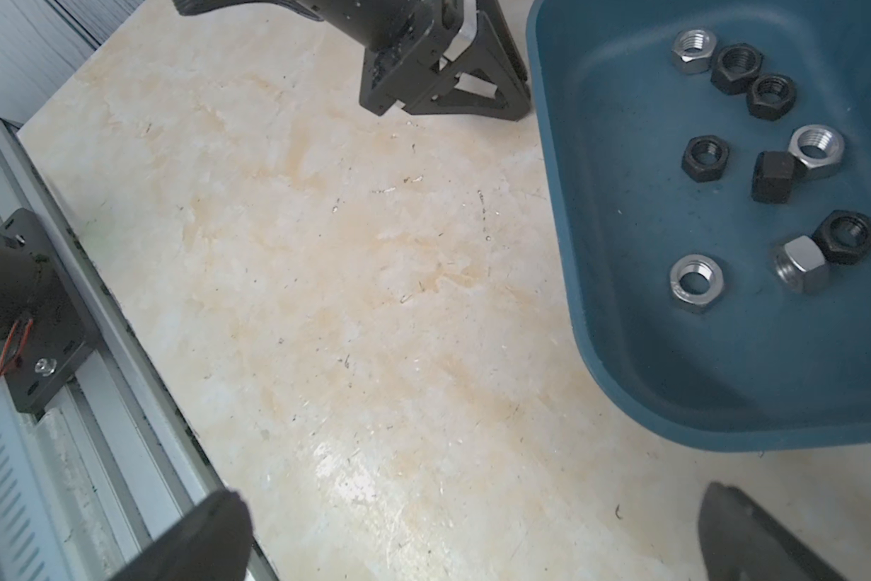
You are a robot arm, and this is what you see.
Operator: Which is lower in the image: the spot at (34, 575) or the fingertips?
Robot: The spot at (34, 575)
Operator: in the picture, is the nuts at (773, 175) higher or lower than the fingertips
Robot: Higher
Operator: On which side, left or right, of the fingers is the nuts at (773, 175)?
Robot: Right
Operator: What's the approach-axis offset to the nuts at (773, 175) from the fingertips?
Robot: 151 millimetres
